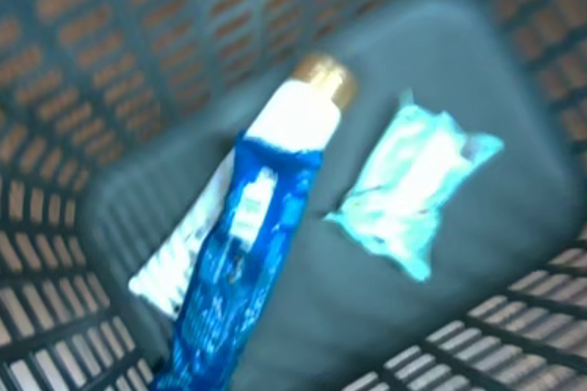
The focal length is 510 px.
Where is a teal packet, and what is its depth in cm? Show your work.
Position in the image: (426, 156)
Edge pixels: (373, 254), (451, 117)
Size in pixels = sqrt((451 - 373)**2 + (254 - 117)**2) = 158 px
Real size ~ 11.2 cm
Depth = focal length * real size / size in pixels = 510 * 11.2 / 158 = 36.2 cm
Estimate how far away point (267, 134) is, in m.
0.36
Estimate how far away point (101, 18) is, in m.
0.23
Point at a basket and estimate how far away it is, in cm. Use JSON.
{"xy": [7, 109], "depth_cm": 24.9}
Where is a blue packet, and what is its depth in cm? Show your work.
Position in the image: (245, 247)
Edge pixels: (197, 259), (272, 286)
Size in pixels = sqrt((272 - 197)**2 + (286 - 259)**2) = 80 px
Real size ~ 5.5 cm
Depth = focal length * real size / size in pixels = 510 * 5.5 / 80 = 35.1 cm
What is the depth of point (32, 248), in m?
0.30
